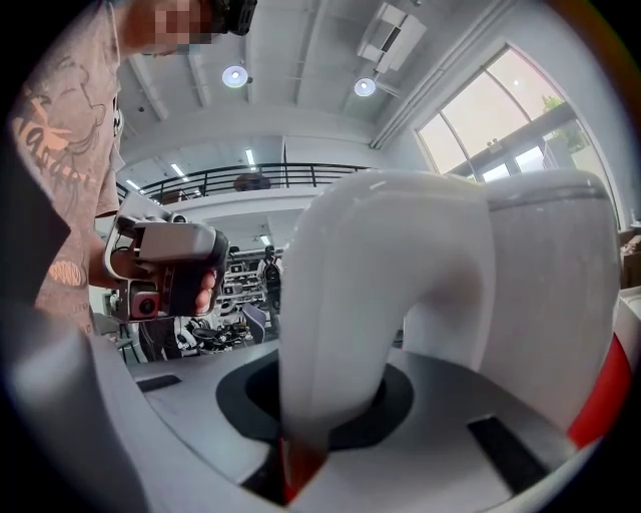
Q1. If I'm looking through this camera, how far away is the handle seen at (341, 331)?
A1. 0.08 metres.

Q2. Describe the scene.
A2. A fisheye view shows a large, glossy white curved piece in front of a grey surface with black and red parts. On the left, a person in a patterned T-shirt holds a grey and black device. Behind them is a bright, high-ceilinged room with a railed upper level and large windows.

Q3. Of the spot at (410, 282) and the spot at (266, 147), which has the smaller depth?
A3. The spot at (410, 282).

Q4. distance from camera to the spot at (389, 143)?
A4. 3.33 metres.

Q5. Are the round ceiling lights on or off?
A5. Switched on

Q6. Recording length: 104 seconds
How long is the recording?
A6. The recording is 104 seconds long.

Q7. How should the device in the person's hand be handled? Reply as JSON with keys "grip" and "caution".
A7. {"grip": "hold it firmly by its handle", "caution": "avoid touching the lens or knocking it"}

